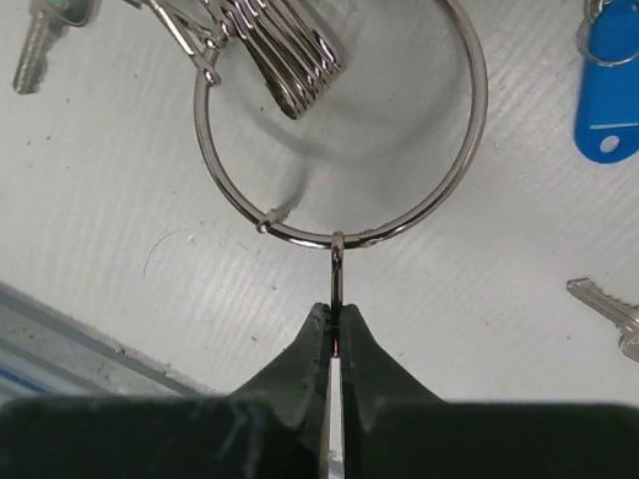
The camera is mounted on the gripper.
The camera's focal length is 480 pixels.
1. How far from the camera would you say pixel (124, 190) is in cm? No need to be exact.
18
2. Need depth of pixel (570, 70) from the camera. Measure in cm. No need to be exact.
14
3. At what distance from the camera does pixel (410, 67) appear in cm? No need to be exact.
15
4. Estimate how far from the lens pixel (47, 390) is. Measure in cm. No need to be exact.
25
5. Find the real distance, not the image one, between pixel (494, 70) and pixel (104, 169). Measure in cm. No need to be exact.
14
